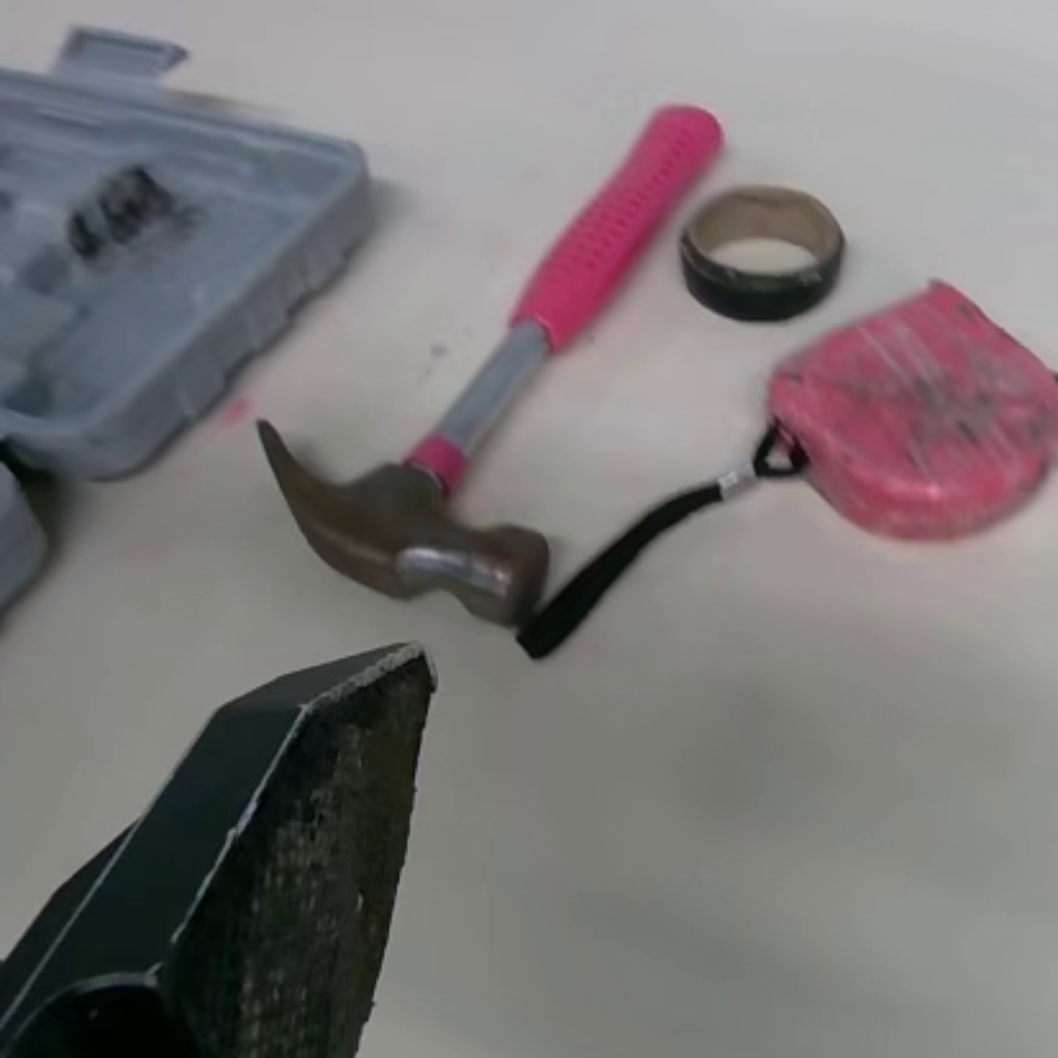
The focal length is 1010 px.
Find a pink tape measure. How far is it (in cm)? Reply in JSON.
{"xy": [918, 416], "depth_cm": 21.9}
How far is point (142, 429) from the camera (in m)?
0.224
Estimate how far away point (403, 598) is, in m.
0.212
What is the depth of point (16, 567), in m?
0.206
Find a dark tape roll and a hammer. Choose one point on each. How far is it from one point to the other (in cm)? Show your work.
Dark tape roll: at (787, 216), depth ≈ 27.6 cm
Hammer: at (382, 526), depth ≈ 20.8 cm
Gap in the image plane ≈ 12.9 cm
Depth gap = 27.6 − 20.8 = 6.8 cm
Total distance = √(gap in the image plane² + depth gap²) = √(12.9² + 6.8²) = 14.6 cm
